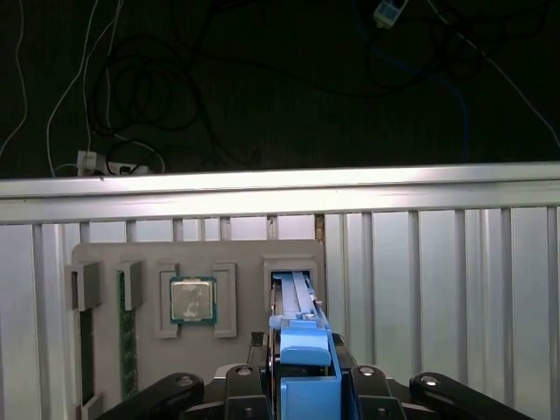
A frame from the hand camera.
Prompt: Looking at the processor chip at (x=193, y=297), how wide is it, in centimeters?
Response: That'd be about 3.4 cm.

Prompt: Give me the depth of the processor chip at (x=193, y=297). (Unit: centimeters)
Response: About 27.2 cm from the camera.

